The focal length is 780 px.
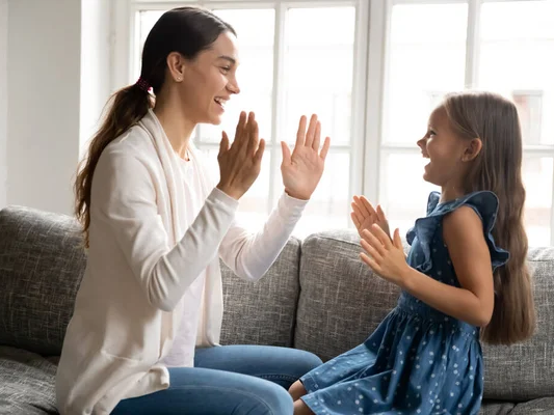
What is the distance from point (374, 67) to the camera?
297 centimetres

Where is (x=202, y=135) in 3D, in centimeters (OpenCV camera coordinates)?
(-31, -29, 318)

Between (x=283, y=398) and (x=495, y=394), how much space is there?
0.79m

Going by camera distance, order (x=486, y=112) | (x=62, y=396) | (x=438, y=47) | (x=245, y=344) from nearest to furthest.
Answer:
(x=62, y=396) → (x=486, y=112) → (x=245, y=344) → (x=438, y=47)

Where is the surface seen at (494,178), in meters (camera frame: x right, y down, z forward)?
(0.54, -0.07, 1.94)

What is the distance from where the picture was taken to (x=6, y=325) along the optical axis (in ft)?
7.94

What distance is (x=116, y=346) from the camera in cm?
163

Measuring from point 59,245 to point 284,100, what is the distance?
1.11 metres

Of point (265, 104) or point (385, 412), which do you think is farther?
point (265, 104)

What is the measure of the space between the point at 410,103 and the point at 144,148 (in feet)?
4.95

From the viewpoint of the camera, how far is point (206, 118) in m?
1.89

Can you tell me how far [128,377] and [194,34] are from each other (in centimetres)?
79

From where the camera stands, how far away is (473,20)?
2.84 m

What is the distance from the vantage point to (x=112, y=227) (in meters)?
1.65

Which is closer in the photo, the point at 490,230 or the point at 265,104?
the point at 490,230

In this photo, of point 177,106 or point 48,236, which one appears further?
point 48,236

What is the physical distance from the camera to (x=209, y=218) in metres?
1.60

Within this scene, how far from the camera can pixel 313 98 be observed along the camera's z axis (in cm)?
310

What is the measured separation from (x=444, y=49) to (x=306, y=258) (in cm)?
107

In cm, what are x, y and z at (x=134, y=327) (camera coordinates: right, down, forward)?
(-30, 25, 164)

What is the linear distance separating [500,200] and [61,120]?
6.13 ft

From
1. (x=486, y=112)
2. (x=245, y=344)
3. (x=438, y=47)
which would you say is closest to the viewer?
(x=486, y=112)

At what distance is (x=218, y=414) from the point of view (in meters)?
1.61
